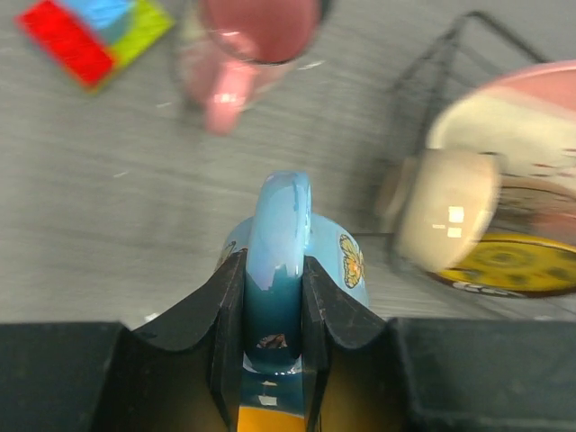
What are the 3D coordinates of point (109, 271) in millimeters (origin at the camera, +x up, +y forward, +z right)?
(-46, 318, -149)

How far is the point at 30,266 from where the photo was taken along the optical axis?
29.5cm

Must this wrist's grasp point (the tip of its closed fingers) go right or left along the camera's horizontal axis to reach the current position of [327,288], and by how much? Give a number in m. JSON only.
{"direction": "right", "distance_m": 0.018}

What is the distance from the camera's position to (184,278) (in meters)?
0.34

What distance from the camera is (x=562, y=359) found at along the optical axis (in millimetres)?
33

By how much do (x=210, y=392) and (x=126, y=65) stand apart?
33.1 cm

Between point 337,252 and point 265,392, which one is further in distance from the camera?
point 337,252

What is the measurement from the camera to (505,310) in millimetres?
494

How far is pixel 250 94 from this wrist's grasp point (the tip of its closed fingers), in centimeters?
19.9

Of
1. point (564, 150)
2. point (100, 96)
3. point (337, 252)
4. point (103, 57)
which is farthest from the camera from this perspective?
point (564, 150)

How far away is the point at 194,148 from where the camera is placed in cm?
35.2

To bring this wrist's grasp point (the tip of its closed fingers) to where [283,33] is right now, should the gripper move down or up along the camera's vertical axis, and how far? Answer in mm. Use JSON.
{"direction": "up", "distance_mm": 153}

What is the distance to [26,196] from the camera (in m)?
0.30

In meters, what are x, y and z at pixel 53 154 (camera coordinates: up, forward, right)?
(0.050, 0.306, -0.189)

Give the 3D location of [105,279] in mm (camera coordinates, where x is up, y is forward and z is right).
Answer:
(-52, 316, -151)

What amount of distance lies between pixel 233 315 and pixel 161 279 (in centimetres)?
24.9

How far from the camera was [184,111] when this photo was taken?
350 millimetres

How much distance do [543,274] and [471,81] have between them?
257 millimetres

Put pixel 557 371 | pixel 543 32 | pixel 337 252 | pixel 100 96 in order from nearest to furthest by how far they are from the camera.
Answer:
pixel 557 371
pixel 337 252
pixel 100 96
pixel 543 32

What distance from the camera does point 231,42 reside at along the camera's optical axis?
288mm

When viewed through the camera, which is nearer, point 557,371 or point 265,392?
point 557,371

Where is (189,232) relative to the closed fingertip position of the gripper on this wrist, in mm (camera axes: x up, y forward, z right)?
(4, 196, -81)

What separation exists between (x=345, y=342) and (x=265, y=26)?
27.6 cm

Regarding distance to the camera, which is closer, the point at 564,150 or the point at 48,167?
the point at 48,167

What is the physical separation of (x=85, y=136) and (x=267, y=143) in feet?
0.53

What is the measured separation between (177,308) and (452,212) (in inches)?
10.52

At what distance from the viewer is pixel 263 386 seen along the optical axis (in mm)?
125
